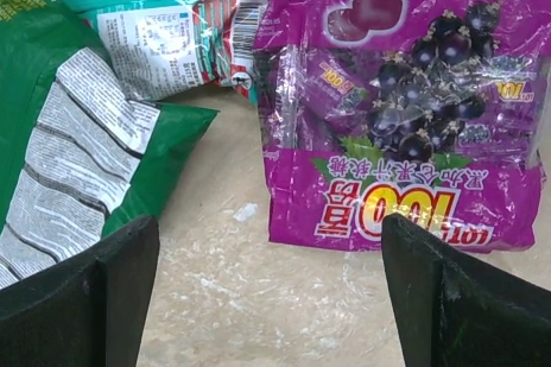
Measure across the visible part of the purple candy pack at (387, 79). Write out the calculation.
Real size ≈ 13.7 cm
Edges: (256, 55), (546, 110)
Apparent size = √((546 - 256)² + (110 - 55)²) = 295 px
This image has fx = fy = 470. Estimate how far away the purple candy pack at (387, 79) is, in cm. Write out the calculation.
Depth = focal length · real size / apparent size = 470 · 13.7 / 295 = 21.8 cm
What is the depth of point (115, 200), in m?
0.263
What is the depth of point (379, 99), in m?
0.223
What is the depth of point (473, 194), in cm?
21.7
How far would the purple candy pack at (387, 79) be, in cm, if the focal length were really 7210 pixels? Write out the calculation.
Depth = focal length · real size / apparent size = 7210 · 13.7 / 295 = 334.8 cm
